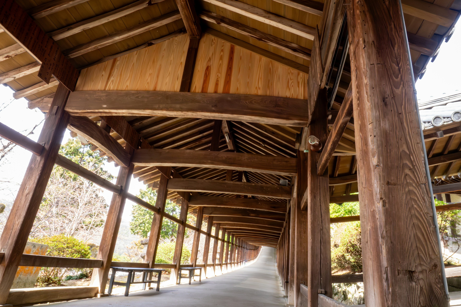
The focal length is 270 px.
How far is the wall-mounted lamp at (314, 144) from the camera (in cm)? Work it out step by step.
Opposite edges: (314, 135), (314, 151)
Real size ≈ 18.8 cm
Size in pixels = 151 − 135 = 16 px
Distance from the camera = focal length × real size ÷ size in pixels = 270 × 18.8 ÷ 16 = 317.2 cm
